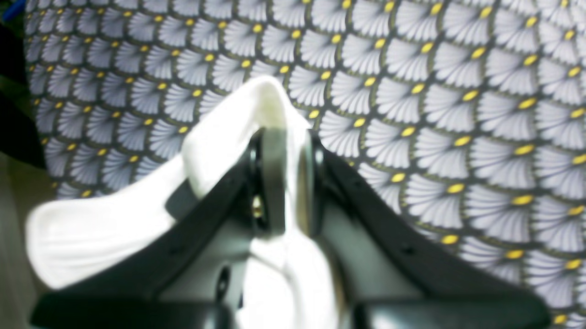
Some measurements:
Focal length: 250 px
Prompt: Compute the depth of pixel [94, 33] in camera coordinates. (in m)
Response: Approximately 0.195 metres.

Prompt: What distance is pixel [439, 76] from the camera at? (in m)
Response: Approximately 0.143 metres.

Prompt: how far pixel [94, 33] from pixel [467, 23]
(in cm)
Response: Approximately 26.4 centimetres.

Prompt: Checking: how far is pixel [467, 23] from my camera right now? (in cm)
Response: Approximately 14.7 centimetres.

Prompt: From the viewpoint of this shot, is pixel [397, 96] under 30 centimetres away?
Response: Yep.

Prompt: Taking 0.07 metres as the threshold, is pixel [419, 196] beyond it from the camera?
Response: Yep.

